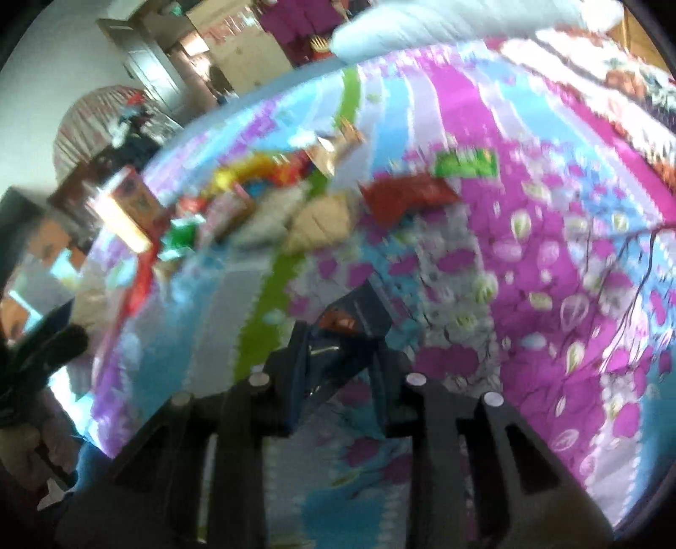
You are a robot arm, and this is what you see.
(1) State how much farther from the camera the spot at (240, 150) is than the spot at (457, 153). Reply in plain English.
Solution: The depth gap between the spot at (457, 153) and the farther spot at (240, 150) is 0.242 m.
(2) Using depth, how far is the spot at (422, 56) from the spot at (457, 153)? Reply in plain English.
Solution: From the spot at (422, 56) to the spot at (457, 153) it is 0.469 m.
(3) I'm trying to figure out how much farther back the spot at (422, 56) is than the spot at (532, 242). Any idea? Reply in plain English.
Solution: Relative to the camera, the spot at (422, 56) is deeper than the spot at (532, 242) by 0.302 m.
